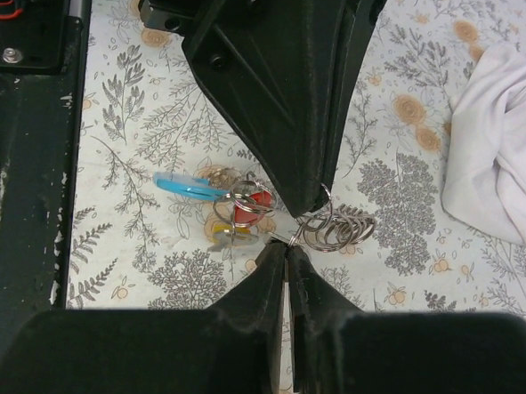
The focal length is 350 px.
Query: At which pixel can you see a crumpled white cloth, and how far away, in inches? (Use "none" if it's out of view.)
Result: (512,164), 14 in
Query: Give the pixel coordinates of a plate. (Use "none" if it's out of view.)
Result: none
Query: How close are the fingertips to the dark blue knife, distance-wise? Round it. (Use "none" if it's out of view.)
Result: none
